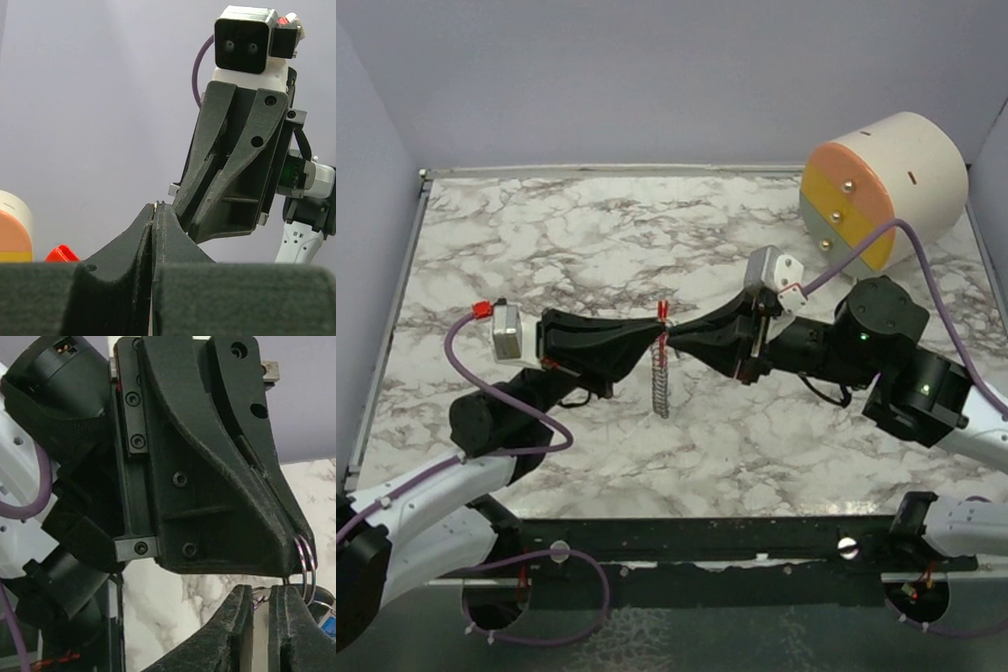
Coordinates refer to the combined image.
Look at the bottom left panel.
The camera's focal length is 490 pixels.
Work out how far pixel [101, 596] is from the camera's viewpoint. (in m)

Close to 0.593 metres.

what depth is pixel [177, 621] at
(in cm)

58.0 centimetres from the camera.

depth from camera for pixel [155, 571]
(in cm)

Its depth is about 63.9 centimetres.

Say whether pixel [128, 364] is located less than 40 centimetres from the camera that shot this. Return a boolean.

True

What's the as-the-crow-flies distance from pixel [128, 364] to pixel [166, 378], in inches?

Close to 1.0 inches.

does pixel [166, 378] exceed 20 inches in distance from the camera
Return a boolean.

False

